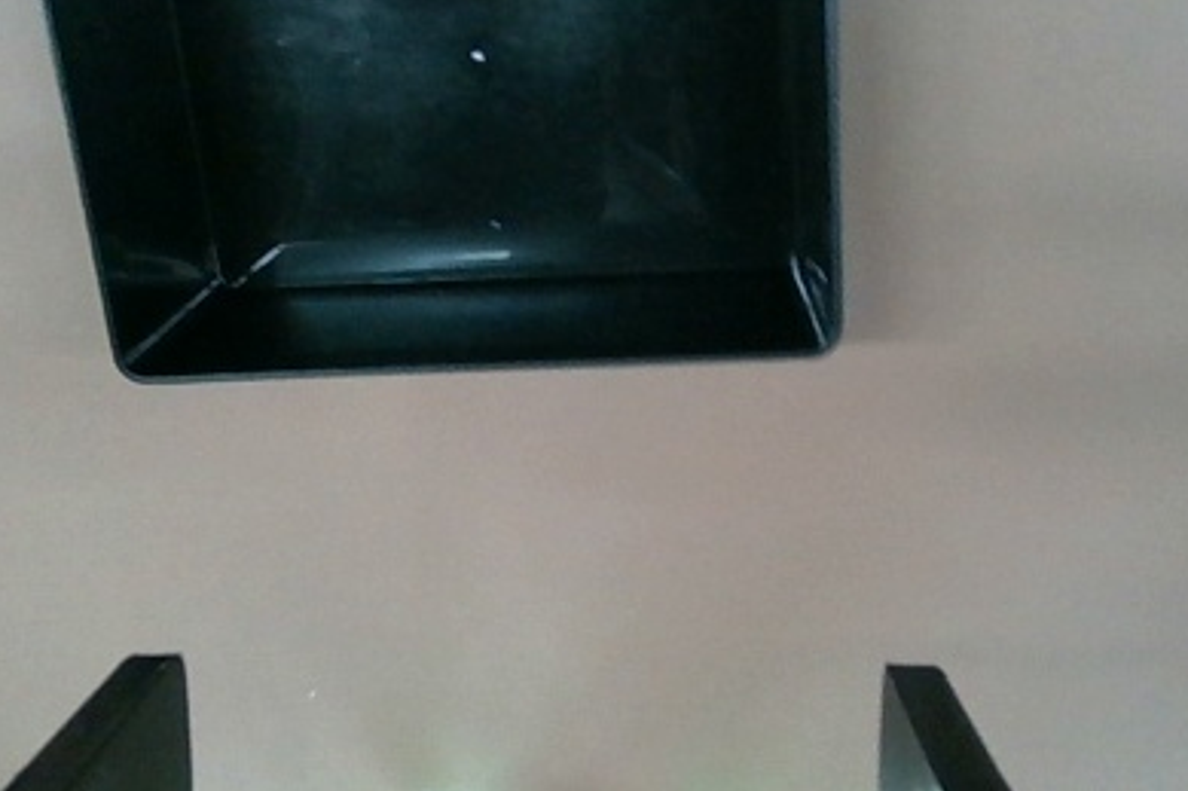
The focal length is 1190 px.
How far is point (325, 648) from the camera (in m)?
0.68
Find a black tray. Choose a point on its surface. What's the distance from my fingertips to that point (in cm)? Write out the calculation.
Where the fingertips would meet: at (546, 694), depth: about 16.4 cm
Black tray: at (450, 68), depth: about 57.7 cm
Ahead = object depth - fingertip depth = 57.7 - 16.4 = 41.3 cm
Right of the fingertips: about -7.4 cm
Down from the fingertips: about -15.5 cm
Distance = sqrt(ahead^2 + right^2 + down^2) = sqrt(41.3^2 + (-7.4)^2 + (-15.5)^2) = 44.7 cm
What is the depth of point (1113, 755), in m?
0.67
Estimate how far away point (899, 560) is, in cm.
64.2
